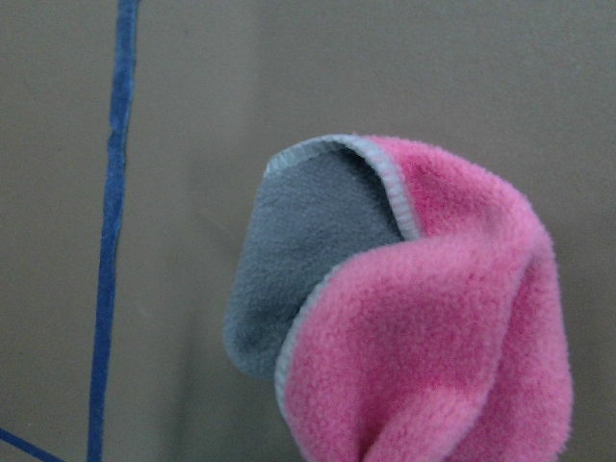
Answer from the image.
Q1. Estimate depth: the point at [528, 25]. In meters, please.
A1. Maybe 0.133 m.

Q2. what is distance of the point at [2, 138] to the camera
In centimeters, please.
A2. Around 21.8 cm.

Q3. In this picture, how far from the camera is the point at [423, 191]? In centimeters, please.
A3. It's 13.3 cm away.

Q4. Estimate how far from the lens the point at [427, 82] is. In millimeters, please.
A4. About 145 mm.

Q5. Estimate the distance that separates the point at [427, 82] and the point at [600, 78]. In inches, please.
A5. About 1.9 in apart.

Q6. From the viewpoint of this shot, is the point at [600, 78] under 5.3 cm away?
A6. no

